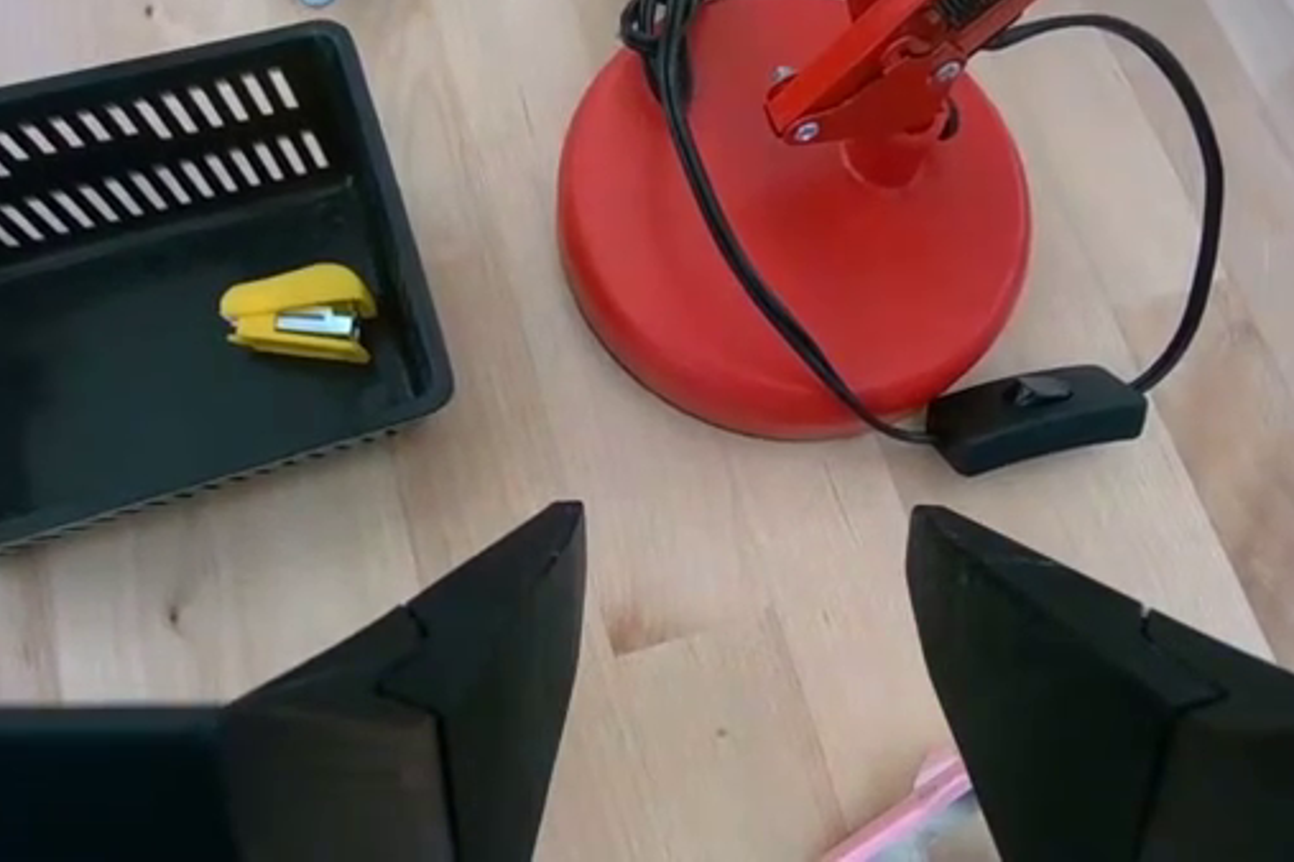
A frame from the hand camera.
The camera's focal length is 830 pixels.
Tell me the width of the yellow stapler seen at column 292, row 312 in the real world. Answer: For the yellow stapler seen at column 292, row 312, the width is 24 millimetres.
